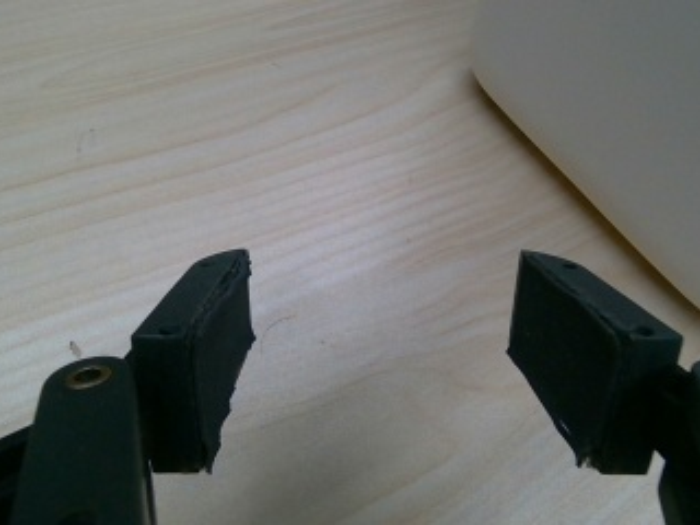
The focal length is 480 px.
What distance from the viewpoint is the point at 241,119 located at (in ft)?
0.605

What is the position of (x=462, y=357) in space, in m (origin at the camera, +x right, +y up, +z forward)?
(0.033, -0.028, 0.141)

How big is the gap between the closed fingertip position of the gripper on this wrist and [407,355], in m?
0.034

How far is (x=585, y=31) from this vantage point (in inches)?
5.61

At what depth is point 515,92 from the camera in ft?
0.579

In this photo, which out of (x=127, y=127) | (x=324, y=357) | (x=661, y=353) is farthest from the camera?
(x=127, y=127)

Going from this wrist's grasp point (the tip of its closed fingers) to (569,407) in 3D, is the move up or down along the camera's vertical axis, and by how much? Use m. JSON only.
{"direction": "down", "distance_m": 0.017}

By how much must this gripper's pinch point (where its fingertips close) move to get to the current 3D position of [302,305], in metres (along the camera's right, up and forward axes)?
(-0.022, -0.005, 0.031)

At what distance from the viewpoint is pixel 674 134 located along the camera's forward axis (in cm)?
13.1

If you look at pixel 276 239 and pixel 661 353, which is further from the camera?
pixel 276 239

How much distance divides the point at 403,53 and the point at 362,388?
0.156 m

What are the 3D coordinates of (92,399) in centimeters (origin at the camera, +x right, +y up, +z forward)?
(-3.4, -1.8, 6.1)

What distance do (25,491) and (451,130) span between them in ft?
0.586

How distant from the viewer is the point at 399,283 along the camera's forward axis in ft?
0.499

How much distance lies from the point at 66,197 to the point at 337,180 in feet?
0.304

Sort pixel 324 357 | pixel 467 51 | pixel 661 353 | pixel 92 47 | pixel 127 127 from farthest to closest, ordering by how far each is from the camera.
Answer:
pixel 467 51, pixel 92 47, pixel 127 127, pixel 324 357, pixel 661 353

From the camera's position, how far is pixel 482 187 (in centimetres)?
17.7

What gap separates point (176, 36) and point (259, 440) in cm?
17.8

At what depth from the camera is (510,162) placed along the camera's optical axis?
185mm

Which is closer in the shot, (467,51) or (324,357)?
(324,357)

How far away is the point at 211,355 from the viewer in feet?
0.251

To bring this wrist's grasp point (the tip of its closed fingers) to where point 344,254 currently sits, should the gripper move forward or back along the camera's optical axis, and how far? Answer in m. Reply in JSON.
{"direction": "forward", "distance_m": 0.042}

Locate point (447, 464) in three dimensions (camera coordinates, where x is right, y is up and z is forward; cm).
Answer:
(2.6, -5.3, 12.5)

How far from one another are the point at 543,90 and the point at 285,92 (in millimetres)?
99

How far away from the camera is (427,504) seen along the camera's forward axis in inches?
4.70

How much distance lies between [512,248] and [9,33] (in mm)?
226

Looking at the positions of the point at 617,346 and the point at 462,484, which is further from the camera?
the point at 462,484
